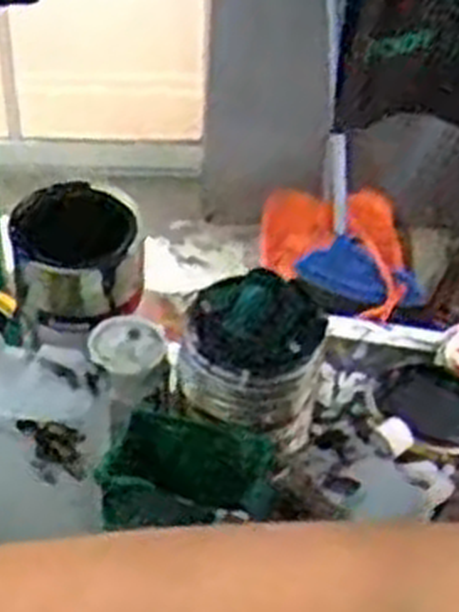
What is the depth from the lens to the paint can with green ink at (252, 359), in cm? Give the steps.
Edge pixels: (262, 267), (262, 432)
Actual size parallel to the image plane ~ 12.2 cm
Size in pixels = 432 - 267 = 165 px
Focal length ~ 1140 px
Distance = focal length * actual size / size in pixels = 1140 * 12.2 / 165 = 84.3 cm
